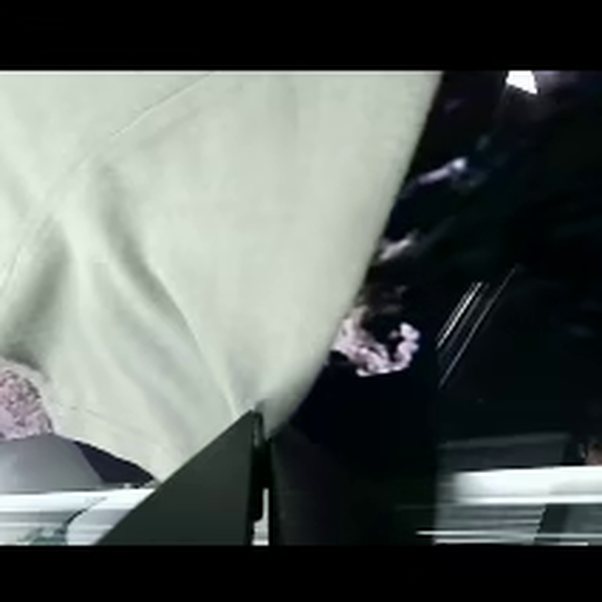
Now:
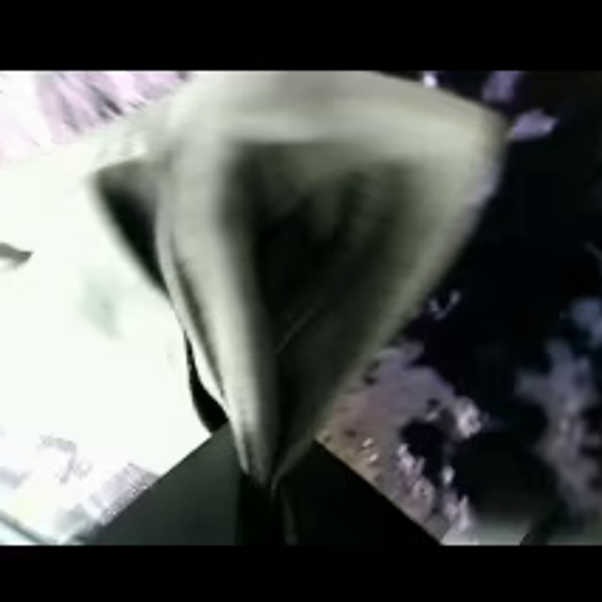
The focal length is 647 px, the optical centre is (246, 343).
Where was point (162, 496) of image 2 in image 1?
on the gripper
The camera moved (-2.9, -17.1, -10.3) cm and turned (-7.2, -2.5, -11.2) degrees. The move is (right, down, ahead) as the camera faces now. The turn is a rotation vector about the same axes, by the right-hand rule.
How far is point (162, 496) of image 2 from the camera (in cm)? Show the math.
In image 1: it moves with the camera, so can't triangulate
Estimated depth ≈ 13.7 cm
